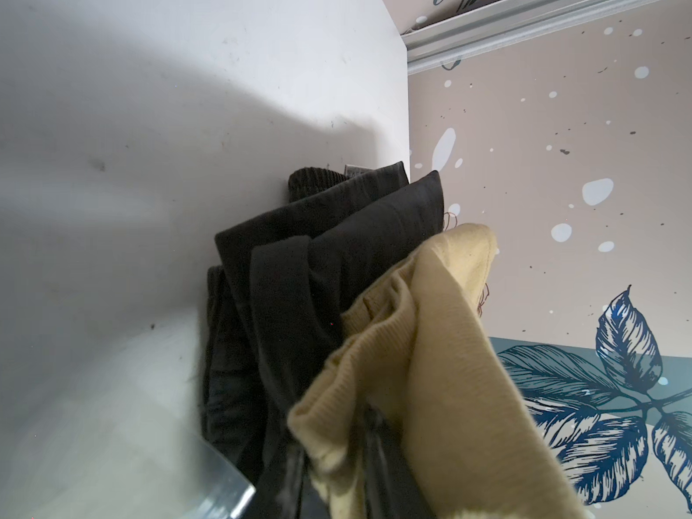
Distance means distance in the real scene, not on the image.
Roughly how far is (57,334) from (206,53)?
0.112 metres

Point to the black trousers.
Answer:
[326, 252]

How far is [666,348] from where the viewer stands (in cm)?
38.6

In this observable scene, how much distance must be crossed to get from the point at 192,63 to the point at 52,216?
0.076 m

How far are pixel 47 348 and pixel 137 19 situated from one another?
0.334ft

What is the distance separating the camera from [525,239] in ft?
1.434

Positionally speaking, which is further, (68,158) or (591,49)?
(591,49)

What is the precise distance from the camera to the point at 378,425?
82mm

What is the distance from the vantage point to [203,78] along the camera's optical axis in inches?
4.73

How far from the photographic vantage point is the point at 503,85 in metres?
0.429

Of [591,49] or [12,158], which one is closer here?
[12,158]

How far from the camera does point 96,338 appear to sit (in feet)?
0.287

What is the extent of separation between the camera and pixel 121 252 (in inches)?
3.68

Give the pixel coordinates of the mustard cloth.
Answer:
(440, 361)

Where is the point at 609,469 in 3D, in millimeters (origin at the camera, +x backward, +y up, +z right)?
(-429, -274, 366)

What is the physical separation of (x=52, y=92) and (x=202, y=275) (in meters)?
0.069

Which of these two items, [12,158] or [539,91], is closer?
[12,158]

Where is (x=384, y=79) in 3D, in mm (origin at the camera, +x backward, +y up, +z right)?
(-337, 193, 43)

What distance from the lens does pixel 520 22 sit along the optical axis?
401mm
